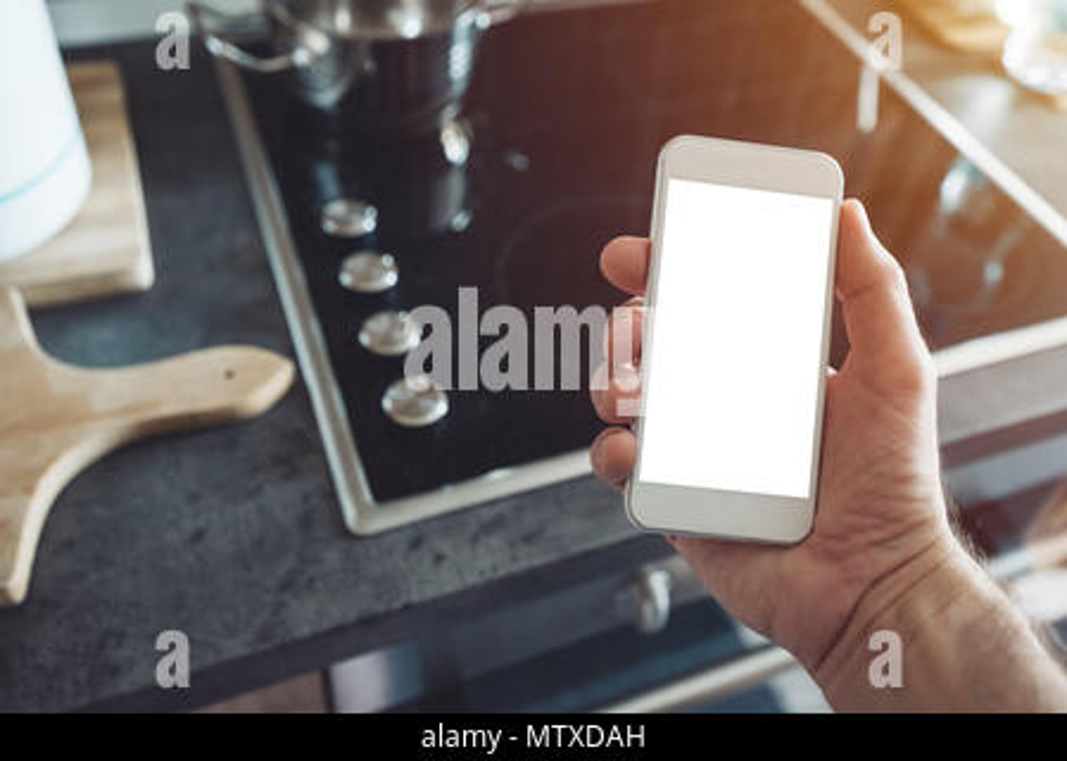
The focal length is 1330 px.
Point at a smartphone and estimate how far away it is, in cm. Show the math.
Location: (735, 341)
Opposite edges: (721, 536), (749, 146)
Apparent size = sqrt((749 - 721)^2 + (536 - 146)^2) = 391 px
Physical size ≈ 13.6 cm
Depth = focal length * physical size / apparent size = 1330 * 13.6 / 391 = 46.3 cm
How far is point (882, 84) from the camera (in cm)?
65.7
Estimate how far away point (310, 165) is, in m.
0.604
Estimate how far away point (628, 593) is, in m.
0.533
